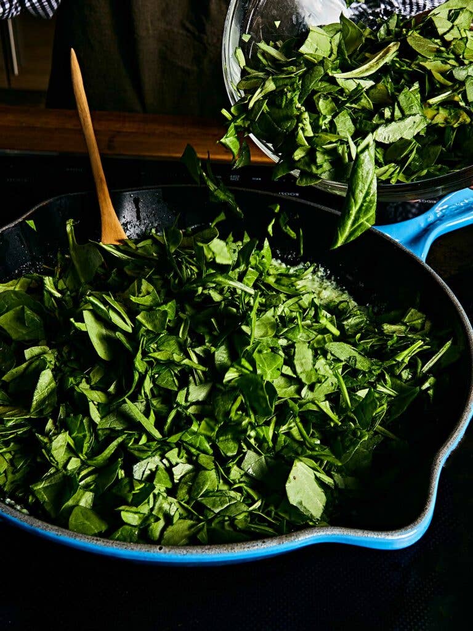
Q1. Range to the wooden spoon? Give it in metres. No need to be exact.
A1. Somewhere near 0.90 m.

